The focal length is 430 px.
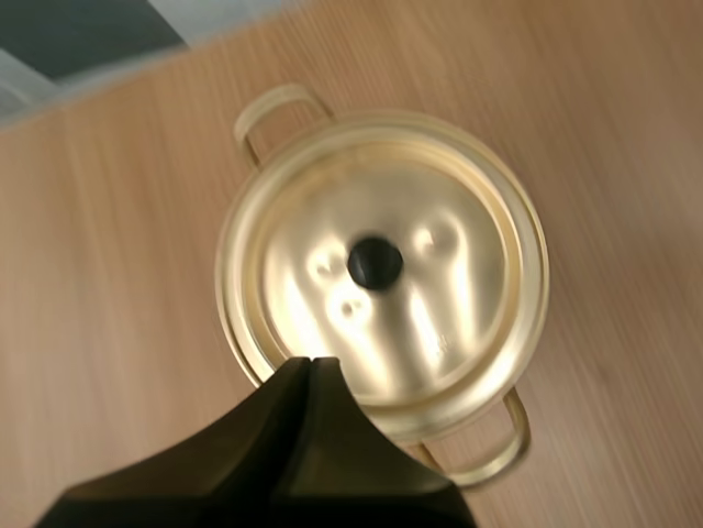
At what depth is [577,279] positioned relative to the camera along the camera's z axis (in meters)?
0.270

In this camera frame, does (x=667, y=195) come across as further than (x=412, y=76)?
No

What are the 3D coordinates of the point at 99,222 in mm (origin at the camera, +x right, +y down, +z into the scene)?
(-207, -32, 338)

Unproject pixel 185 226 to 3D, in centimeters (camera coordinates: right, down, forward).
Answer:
(-13.2, -2.8, 32.4)

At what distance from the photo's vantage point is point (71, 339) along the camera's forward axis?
1.075 feet

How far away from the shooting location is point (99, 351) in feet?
1.057

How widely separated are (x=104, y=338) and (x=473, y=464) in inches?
11.02

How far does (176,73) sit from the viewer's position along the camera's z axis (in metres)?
0.345

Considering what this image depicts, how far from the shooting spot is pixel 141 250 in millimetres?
328

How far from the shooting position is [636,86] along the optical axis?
11.07 inches

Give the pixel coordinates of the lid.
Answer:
[439, 286]

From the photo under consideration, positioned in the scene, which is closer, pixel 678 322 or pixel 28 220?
pixel 678 322

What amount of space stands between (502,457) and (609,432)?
65 millimetres

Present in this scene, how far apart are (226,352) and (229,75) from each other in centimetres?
21.5

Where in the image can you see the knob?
(374, 263)

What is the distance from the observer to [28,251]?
0.346 meters

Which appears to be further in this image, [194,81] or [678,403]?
[194,81]

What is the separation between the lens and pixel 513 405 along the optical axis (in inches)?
10.48

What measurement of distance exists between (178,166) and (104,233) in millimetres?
80
